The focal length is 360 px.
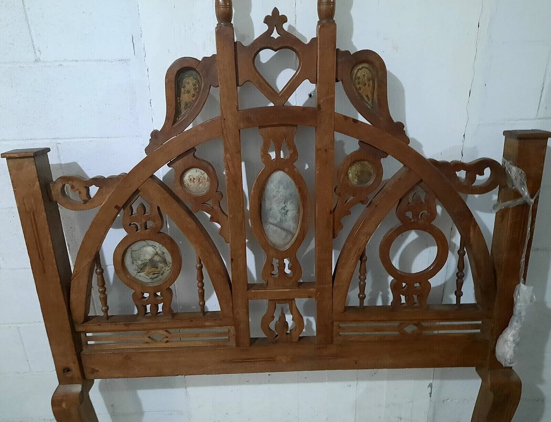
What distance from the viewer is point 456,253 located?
94 centimetres

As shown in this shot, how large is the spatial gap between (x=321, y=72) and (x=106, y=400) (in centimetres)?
108

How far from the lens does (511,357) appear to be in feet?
2.69

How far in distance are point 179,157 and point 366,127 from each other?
15.4 inches

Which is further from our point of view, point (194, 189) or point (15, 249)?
point (15, 249)

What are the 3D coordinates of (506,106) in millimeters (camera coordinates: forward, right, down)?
(840, 542, -246)

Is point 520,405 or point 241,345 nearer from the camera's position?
point 241,345

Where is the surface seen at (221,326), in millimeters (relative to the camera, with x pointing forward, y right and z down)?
(829, -125, 268)

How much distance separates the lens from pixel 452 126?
2.78 feet

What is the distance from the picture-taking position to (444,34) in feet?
2.60

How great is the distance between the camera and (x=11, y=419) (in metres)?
1.08

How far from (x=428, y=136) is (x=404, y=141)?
0.15 metres

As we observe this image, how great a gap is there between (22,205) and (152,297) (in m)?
0.33

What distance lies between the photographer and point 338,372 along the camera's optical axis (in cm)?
104

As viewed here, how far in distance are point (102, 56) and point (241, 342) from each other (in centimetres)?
72

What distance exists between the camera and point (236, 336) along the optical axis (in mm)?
834

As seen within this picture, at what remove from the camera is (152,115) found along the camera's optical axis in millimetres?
837

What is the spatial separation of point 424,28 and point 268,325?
2.49ft

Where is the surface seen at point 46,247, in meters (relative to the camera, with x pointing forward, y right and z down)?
(0.77, -0.49, 0.08)

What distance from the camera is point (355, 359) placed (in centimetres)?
85

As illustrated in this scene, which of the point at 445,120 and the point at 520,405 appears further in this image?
the point at 520,405
